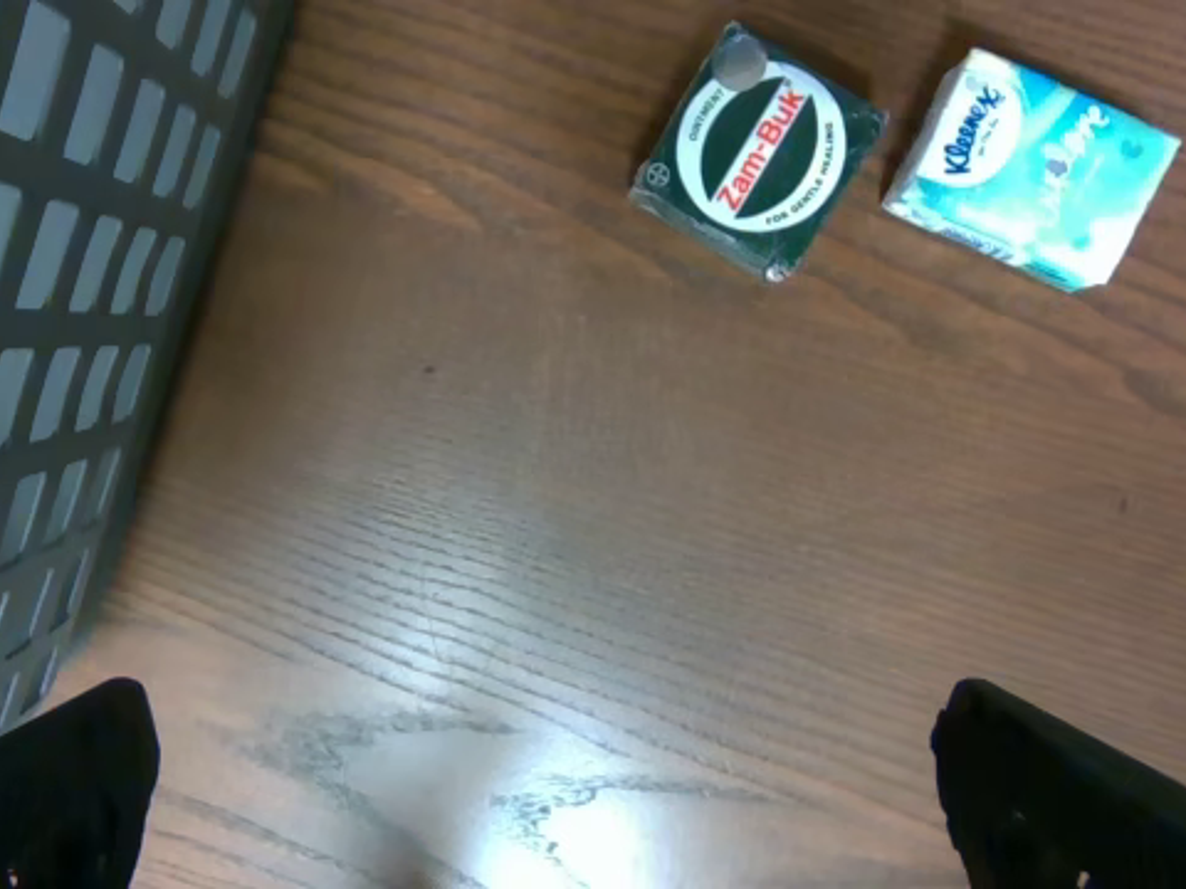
check: width of the green Zam-Buk tin < 1 in? Answer yes or no. -> No.
The Kleenex tissue pack width? -> From the image, the width of the Kleenex tissue pack is estimated at 2.9 in.
From the green Zam-Buk tin seen at (769, 137), how far is the Kleenex tissue pack seen at (1034, 169)? -> Straight-line distance, the green Zam-Buk tin seen at (769, 137) to the Kleenex tissue pack seen at (1034, 169): 3.4 in.
what is distance of the Kleenex tissue pack to the camera -> From the lens, the Kleenex tissue pack is about 10.1 in away.
